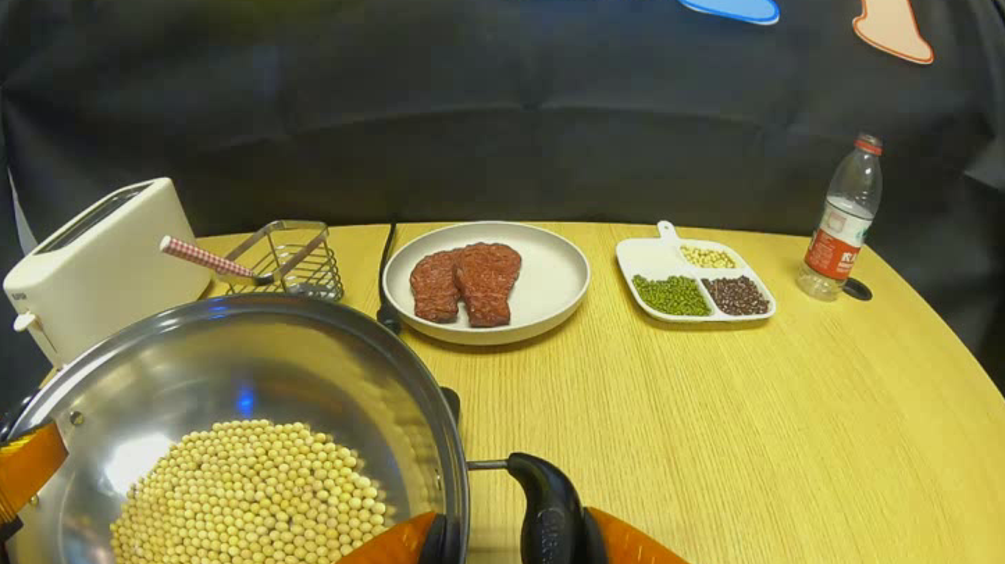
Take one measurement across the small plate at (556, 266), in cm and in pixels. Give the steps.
True size ≈ 21.1 cm
Edges: (381, 283), (588, 283)
Apparent size = 588 - 381 = 207 px
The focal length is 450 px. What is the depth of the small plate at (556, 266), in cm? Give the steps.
Distance from the camera = focal length * true size / apparent size = 450 * 21.1 / 207 = 45.9 cm
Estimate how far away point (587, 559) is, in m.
0.109
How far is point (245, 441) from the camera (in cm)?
22.3
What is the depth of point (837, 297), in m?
0.434
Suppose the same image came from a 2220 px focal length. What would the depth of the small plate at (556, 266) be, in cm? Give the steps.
Distance from the camera = focal length * true size / apparent size = 2220 * 21.1 / 207 = 226.3 cm
